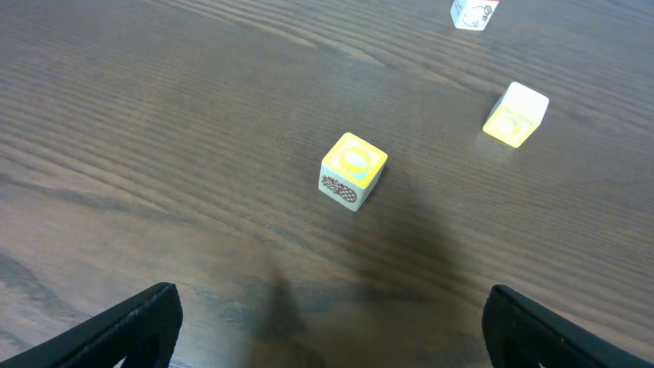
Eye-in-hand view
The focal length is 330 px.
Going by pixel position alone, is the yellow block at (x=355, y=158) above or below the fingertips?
In the image, the yellow block at (x=355, y=158) is above the fingertips.
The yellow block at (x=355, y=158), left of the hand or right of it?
Right.
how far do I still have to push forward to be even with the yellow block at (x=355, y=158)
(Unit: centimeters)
Roughly 10.9 centimeters ahead of the tips.
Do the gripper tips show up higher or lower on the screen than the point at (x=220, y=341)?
The gripper tips are higher in the image.
